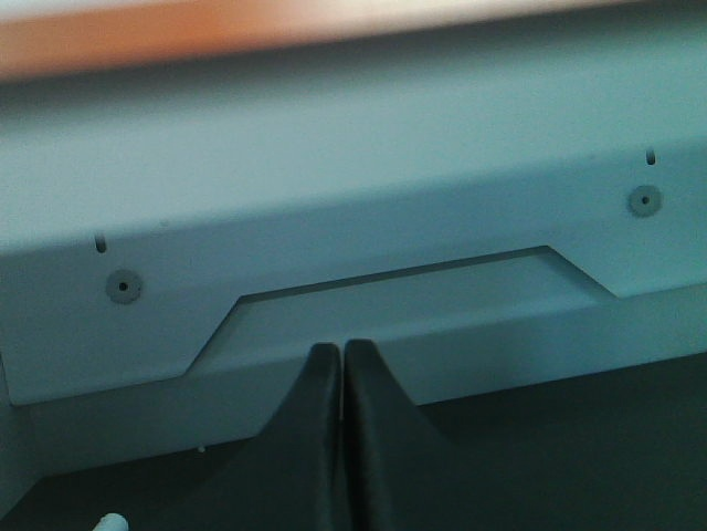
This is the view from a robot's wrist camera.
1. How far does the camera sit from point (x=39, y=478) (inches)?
34.0 inches
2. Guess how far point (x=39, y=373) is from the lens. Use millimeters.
833 millimeters
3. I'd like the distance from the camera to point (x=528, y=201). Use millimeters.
883 millimeters
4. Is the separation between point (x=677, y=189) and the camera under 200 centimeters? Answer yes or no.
yes
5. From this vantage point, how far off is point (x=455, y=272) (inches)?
35.3 inches
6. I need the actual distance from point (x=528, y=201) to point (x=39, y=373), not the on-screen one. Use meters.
0.803 meters
